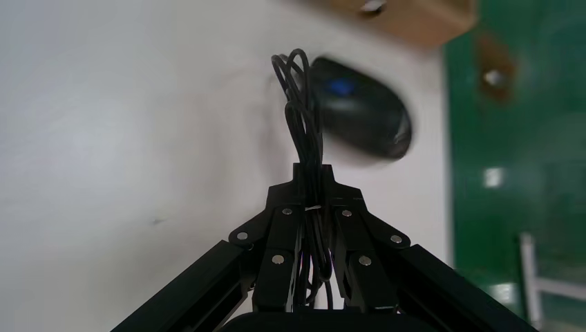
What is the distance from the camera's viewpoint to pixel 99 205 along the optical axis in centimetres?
18.0

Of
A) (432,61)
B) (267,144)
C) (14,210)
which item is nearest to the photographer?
(14,210)

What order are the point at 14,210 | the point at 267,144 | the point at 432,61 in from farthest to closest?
the point at 432,61, the point at 267,144, the point at 14,210

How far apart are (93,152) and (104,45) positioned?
6.9 cm

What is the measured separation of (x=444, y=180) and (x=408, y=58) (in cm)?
12.5

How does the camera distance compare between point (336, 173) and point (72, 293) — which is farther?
point (336, 173)

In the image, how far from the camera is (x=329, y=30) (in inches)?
10.13

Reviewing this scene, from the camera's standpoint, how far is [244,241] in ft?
0.327

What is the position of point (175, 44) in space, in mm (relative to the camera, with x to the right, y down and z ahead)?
(-82, -86, 206)

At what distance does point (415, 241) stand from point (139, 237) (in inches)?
8.87

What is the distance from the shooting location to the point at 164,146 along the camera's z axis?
0.645 feet

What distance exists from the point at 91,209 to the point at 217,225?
0.075 metres

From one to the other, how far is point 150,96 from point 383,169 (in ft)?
0.633

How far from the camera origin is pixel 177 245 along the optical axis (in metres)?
0.194

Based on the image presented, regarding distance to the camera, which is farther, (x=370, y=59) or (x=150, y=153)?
(x=370, y=59)

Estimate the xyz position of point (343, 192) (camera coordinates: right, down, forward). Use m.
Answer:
(0.021, 0.010, 0.130)

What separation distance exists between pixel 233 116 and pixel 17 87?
0.123 metres

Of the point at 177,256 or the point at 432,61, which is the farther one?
the point at 432,61

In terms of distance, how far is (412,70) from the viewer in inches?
11.50

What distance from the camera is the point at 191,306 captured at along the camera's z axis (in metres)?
0.075

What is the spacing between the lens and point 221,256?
92mm

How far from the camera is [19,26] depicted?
17.3 cm

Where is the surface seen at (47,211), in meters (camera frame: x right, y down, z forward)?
(-0.140, 0.024, 0.169)
